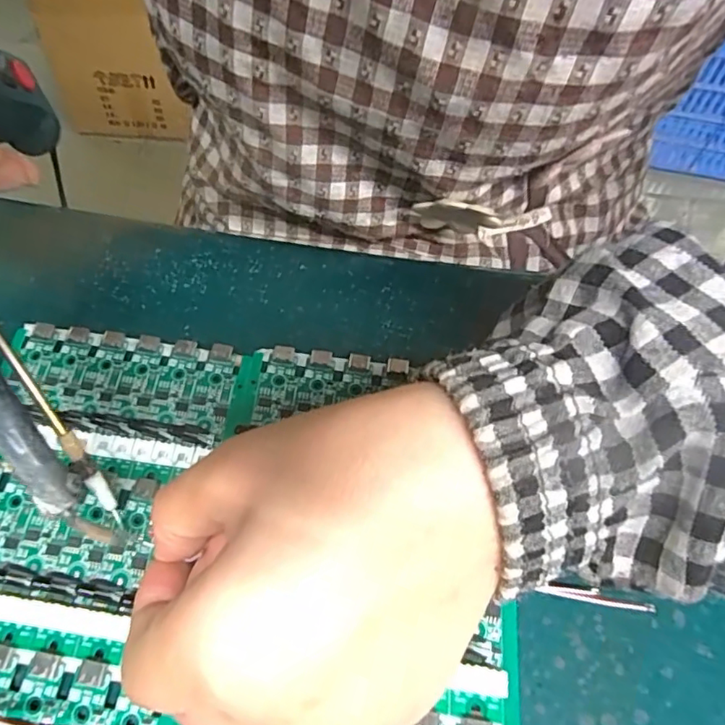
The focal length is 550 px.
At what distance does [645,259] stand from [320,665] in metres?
0.124

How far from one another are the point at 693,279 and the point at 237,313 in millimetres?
170

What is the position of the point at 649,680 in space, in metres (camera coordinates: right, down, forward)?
(0.090, 0.103, 0.185)

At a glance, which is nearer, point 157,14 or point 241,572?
point 241,572

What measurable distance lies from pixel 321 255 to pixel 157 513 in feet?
0.498

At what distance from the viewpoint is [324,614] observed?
0.117 meters

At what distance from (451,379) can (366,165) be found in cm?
14.9

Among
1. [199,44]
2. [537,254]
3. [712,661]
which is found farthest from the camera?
[537,254]

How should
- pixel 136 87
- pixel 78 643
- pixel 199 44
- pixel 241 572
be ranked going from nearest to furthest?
pixel 241 572
pixel 78 643
pixel 199 44
pixel 136 87

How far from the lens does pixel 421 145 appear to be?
0.734ft

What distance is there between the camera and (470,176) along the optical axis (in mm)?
235

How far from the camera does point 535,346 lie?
139 millimetres

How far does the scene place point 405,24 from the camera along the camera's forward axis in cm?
18.7

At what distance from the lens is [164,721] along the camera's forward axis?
16.0cm

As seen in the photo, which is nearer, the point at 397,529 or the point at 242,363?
the point at 397,529

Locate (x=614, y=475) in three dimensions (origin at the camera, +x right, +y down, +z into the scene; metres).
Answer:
(0.053, 0.025, 0.127)

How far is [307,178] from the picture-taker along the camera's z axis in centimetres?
24.9

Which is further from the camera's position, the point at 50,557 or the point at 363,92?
the point at 363,92

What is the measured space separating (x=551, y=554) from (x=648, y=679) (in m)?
0.093

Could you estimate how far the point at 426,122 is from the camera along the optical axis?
0.697 feet

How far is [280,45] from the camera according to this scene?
20.0 cm

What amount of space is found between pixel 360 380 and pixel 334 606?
0.123 meters

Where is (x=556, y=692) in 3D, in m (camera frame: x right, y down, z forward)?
(0.061, 0.106, 0.180)
